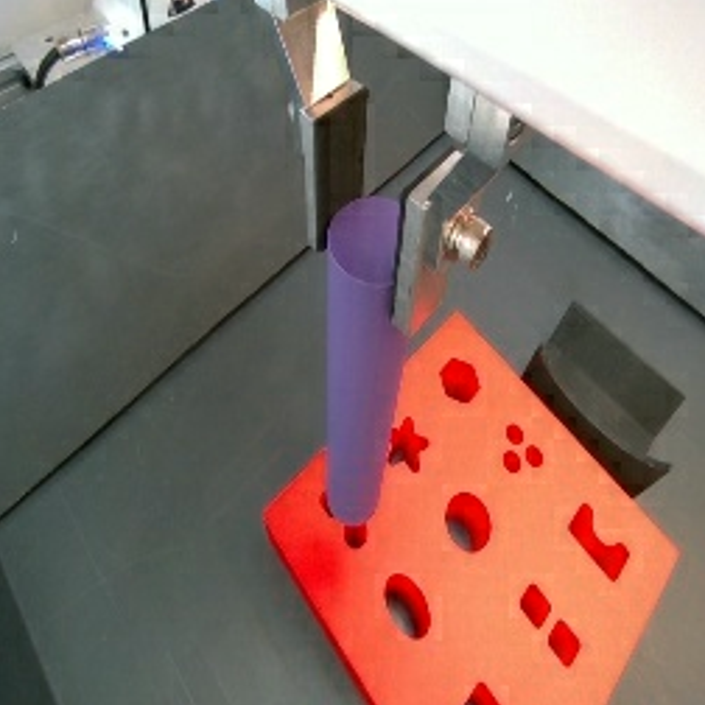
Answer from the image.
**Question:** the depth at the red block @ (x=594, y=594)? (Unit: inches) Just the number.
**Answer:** 12.7

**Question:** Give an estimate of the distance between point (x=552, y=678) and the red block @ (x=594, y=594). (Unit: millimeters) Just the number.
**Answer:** 58

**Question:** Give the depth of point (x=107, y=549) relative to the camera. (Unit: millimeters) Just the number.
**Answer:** 360

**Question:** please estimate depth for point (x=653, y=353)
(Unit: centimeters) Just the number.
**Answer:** 47.0

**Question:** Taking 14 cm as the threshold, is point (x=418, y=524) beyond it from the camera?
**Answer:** yes

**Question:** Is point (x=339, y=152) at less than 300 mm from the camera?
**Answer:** yes

